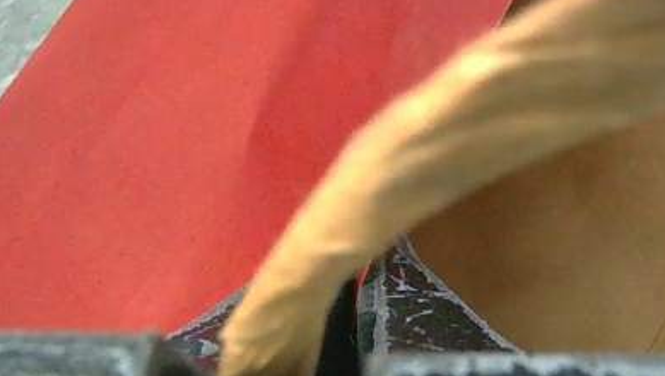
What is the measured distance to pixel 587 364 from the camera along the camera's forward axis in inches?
1.34

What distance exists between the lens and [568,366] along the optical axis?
0.034 metres

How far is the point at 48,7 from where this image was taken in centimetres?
45.3

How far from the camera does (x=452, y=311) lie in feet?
0.298

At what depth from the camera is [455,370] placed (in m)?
0.034

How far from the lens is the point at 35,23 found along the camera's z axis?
45.1 cm

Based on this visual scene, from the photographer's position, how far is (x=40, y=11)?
0.454 metres
